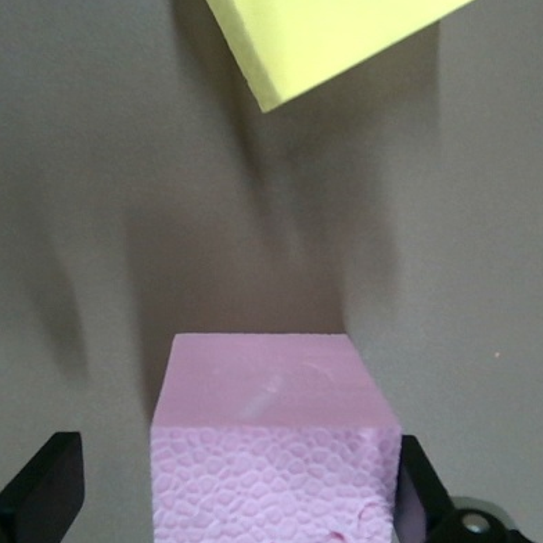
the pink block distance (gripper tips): 1.8 inches
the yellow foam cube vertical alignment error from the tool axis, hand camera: 4.7 inches up
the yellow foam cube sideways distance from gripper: 0.7 inches right
